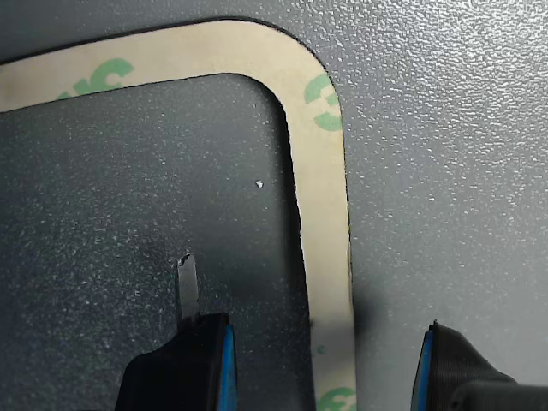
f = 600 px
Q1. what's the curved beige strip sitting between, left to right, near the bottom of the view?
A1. The beige strip is between the two black gripper fingers.

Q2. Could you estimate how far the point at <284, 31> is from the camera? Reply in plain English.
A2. Maybe 11.0 centimetres.

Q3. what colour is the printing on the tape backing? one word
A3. Green

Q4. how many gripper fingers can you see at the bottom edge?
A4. There are two gripper fingers in view.

